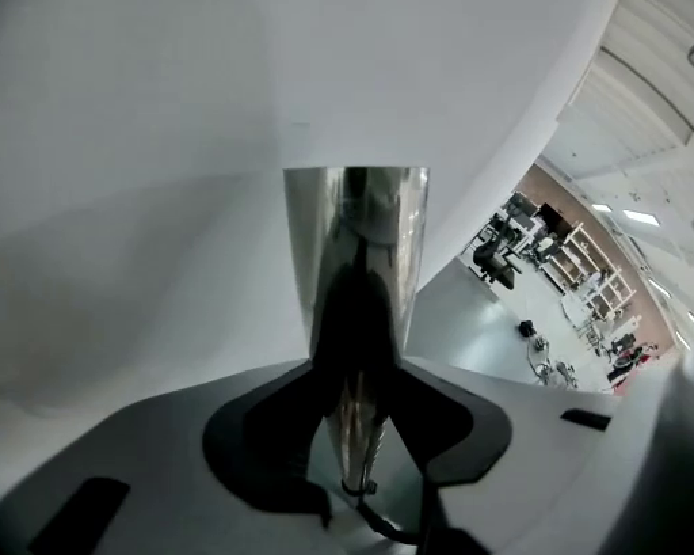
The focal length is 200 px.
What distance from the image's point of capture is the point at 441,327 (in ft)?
4.109

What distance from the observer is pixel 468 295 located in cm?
165.7

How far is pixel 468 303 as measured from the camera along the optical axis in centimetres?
157.7

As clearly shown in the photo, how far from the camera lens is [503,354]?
1313 millimetres

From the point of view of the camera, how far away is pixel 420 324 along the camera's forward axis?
119.6 cm

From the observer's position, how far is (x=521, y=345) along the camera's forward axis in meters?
1.479

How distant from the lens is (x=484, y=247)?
79.72 inches

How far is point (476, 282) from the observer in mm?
1877

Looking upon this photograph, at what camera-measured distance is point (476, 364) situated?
1.152 metres
